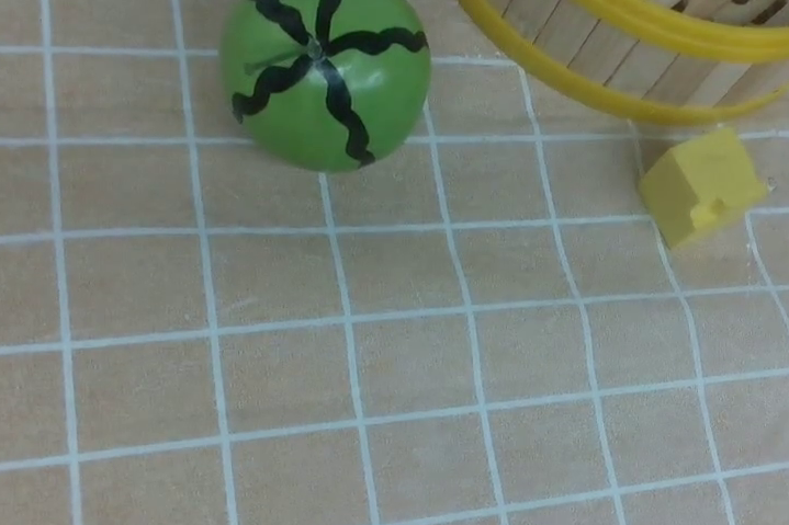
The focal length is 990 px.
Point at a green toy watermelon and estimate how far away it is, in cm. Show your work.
Position in the image: (323, 53)
Edge pixels: (230, 16), (422, 112)
Apparent size = √((422 - 230)² + (112 - 16)²) = 215 px
Real size ≈ 7.5 cm
Depth = focal length × real size / apparent size = 990 × 7.5 / 215 = 34.5 cm
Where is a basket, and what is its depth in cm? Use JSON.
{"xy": [669, 25], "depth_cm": 39.6}
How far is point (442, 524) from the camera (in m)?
0.364
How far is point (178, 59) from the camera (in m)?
0.396
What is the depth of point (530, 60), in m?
0.446
